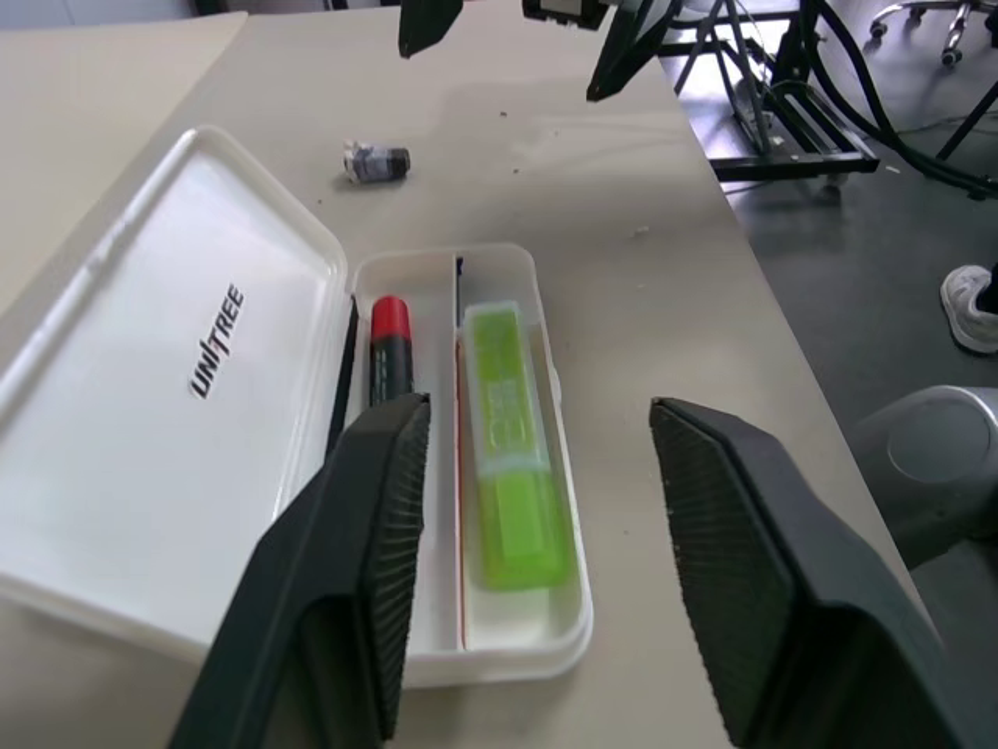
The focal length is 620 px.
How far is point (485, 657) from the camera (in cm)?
16.7
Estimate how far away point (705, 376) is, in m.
0.25
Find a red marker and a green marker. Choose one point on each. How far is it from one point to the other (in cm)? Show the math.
Red marker: at (390, 315), depth ≈ 25.8 cm
Green marker: at (521, 511), depth ≈ 19.1 cm
Gap in the image plane ≈ 8.5 cm
Depth gap = 25.8 - 19.1 = 6.7 cm
Straight-line distance = sqrt(gap in the image plane^2 + depth gap^2) = sqrt(8.5^2 + 6.7^2) = 10.8 cm
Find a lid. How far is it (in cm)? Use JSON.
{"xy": [167, 397], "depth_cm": 17.5}
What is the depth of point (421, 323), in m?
0.28
